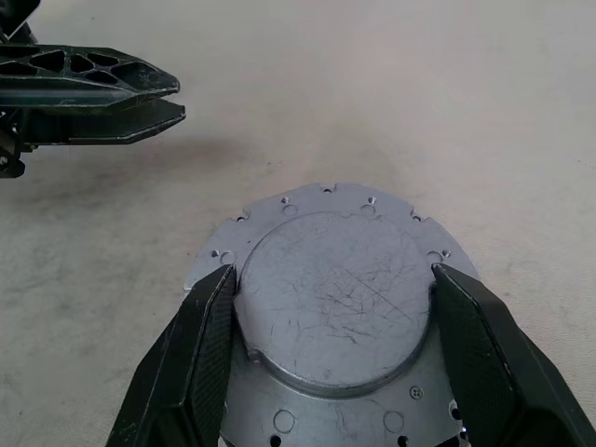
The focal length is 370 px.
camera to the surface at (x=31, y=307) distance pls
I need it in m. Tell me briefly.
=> The depth of the surface at (x=31, y=307) is 0.135 metres.
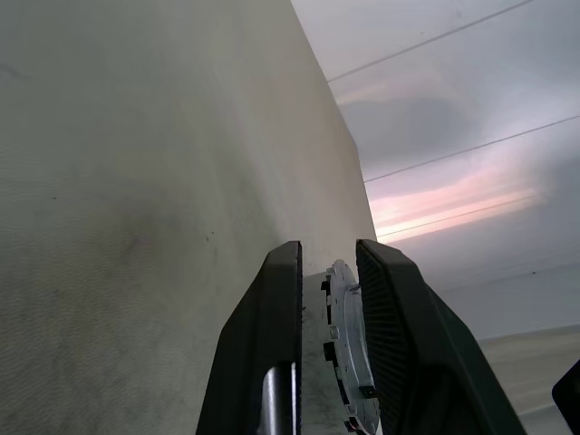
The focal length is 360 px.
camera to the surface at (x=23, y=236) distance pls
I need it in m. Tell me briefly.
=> The depth of the surface at (x=23, y=236) is 0.081 metres.
